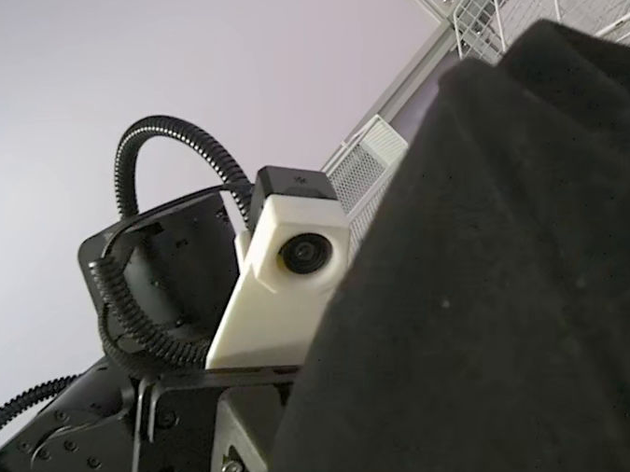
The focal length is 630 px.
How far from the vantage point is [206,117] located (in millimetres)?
825

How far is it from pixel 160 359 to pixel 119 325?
0.080 ft

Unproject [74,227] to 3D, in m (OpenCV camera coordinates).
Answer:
(-0.257, -0.012, 0.814)

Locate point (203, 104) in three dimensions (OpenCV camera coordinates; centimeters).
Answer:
(-12.4, -15.1, 82.6)

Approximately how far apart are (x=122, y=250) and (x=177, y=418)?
0.106 meters

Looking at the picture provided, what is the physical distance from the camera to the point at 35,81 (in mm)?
815

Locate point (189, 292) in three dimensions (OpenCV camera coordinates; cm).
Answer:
(-5.3, 2.3, 31.6)

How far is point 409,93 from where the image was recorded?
32.39 inches

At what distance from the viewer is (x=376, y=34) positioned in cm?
84.1

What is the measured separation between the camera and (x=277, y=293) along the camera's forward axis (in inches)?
9.18

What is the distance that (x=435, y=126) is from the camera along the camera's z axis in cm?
7.8

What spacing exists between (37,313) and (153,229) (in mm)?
543

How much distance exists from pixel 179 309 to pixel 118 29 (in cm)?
59.0

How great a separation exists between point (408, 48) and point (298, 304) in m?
0.673

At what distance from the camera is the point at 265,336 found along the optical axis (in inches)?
9.72

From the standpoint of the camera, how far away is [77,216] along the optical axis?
32.06 inches

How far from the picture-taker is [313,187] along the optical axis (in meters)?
0.250
